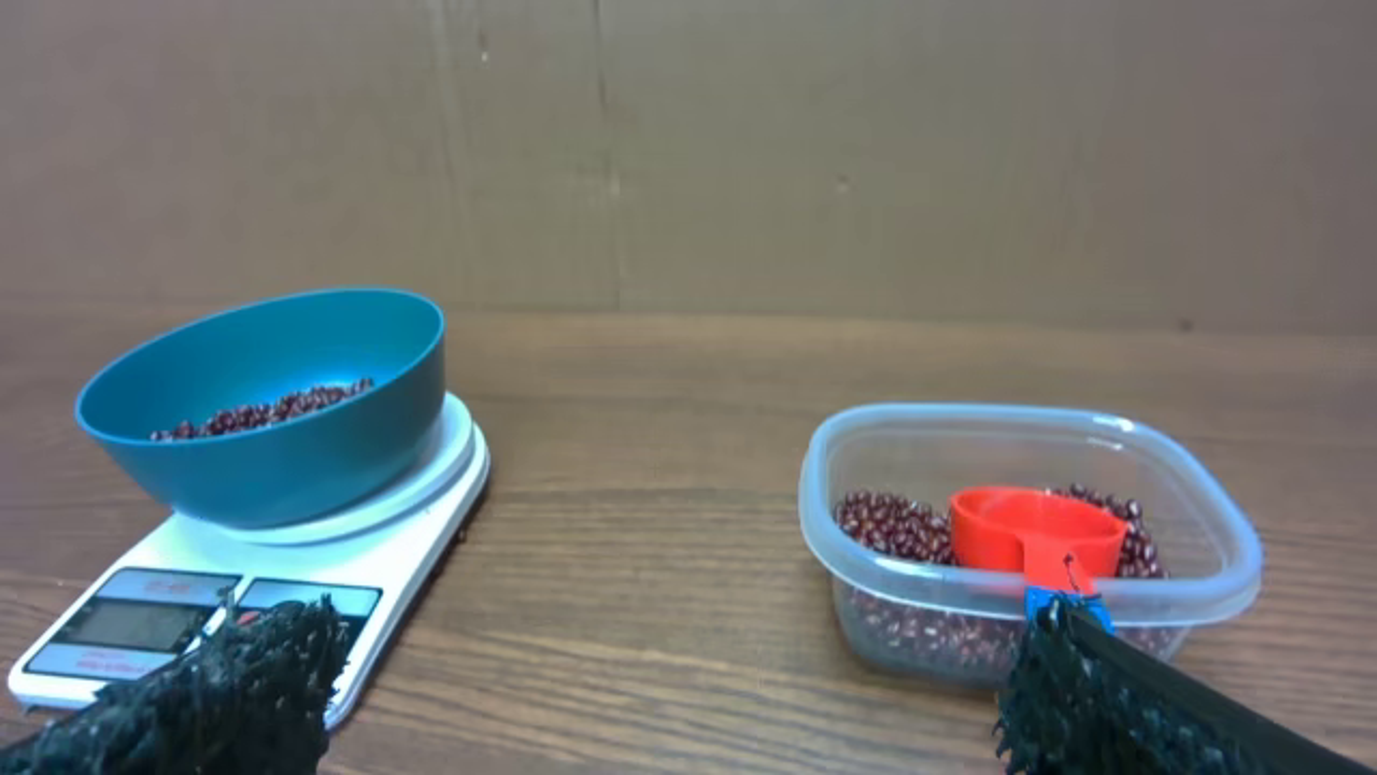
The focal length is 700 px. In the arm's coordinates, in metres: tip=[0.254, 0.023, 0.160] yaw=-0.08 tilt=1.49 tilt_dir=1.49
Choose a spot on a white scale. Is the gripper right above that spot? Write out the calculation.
White scale: pixel (360, 556)
Going straight down, the gripper lands: below the image
Offset right in the image ≈ -0.161 m
Offset up in the image ≈ 0.184 m
Image right, in the arm's axes = (cos(yaw), sin(yaw)) = (cos(-0.08), sin(-0.08)) = (0.997, -0.080)
Image up, in the arm's axes = (-sin(yaw), cos(yaw)) = (0.080, 0.997)
Move = offset right × image right + offset up × image up = -0.161 × (0.997, -0.080) + 0.184 × (0.080, 0.997) = (-0.146, 0.196) m
New position = tip + move = (0.254, 0.023) + (-0.146, 0.196) = (0.108, 0.219) m
Length of the move = √((-0.146)² + 0.196²) = 0.244 m
Lined up (within 0.02 m)? 0.244 ≥ 0.02, so no
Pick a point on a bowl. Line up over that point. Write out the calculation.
Bowl: pixel (265, 476)
Going straight down, the gripper lands: below the image
Offset right in the image ≈ -0.184 m
Offset up in the image ≈ 0.174 m
Image right, in the arm's axes = (cos(yaw), sin(yaw)) = (cos(-0.08), sin(-0.08)) = (0.997, -0.080)
Image up, in the arm's axes = (-sin(yaw), cos(yaw)) = (0.080, 0.997)
Move = offset right × image right + offset up × image up = -0.184 × (0.997, -0.080) + 0.174 × (0.080, 0.997) = (-0.170, 0.188) m
New position = tip + move = (0.254, 0.023) + (-0.170, 0.188) = (0.084, 0.211) m
Length of the move = √((-0.170)² + 0.188²) = 0.253 m
Lined up before the move (within 0.02 m)? 0.253 ≥ 0.02, so no
